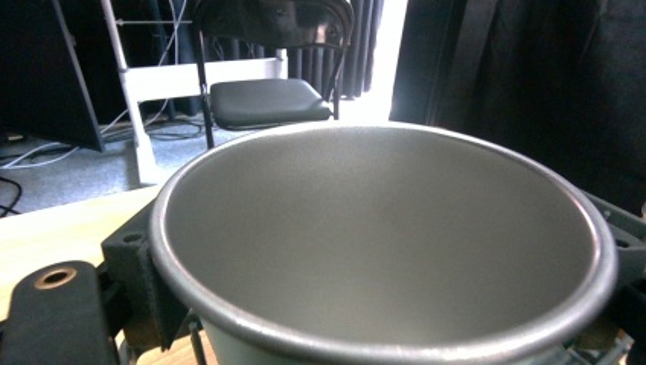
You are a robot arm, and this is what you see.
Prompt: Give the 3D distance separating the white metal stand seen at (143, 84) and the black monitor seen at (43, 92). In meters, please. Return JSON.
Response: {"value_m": 0.360}

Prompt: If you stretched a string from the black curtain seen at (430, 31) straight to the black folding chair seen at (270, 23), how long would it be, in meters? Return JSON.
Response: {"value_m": 0.676}

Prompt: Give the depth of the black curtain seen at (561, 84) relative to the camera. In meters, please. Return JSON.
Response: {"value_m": 1.056}

